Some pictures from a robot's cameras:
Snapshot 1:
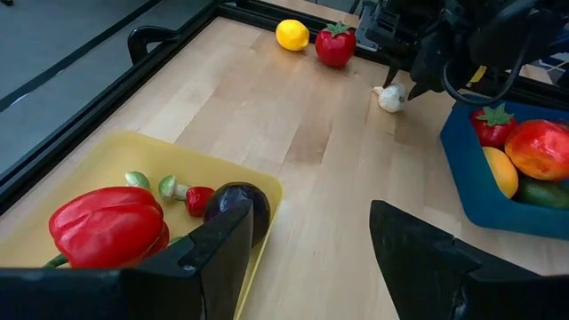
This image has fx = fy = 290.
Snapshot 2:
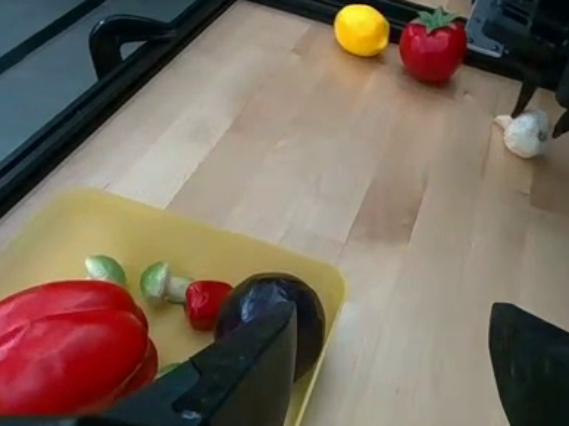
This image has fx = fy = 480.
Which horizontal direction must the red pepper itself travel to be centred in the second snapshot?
right

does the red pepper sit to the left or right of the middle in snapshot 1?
left

